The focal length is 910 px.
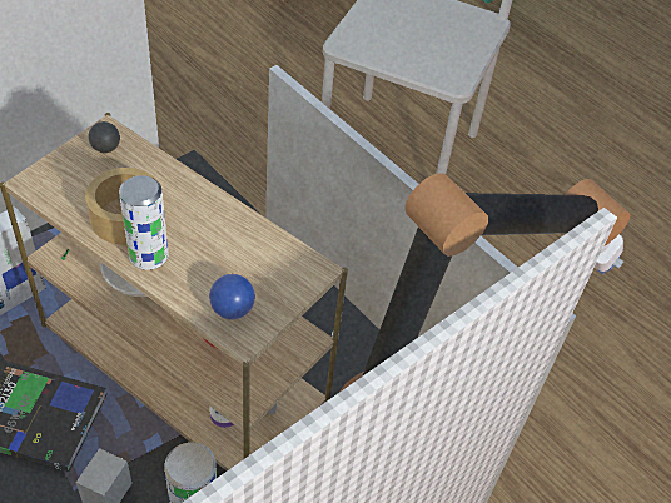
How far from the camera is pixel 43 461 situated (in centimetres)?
139.2

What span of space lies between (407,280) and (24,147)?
0.96 metres

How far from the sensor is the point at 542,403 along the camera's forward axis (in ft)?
7.79

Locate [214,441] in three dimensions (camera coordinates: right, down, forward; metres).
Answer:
(-0.192, 0.302, 1.438)

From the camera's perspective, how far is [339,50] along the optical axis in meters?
2.52

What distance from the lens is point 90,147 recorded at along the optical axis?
4.473ft

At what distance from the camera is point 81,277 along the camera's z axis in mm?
1416

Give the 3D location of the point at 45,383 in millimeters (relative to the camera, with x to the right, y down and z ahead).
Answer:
(-474, 216, 1474)

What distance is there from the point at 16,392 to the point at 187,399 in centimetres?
27.4

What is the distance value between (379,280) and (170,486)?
78.3 centimetres

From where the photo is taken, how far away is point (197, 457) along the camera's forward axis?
1314mm

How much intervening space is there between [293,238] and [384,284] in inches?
27.35

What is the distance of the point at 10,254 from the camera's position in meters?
1.50

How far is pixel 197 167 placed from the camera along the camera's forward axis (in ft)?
6.06
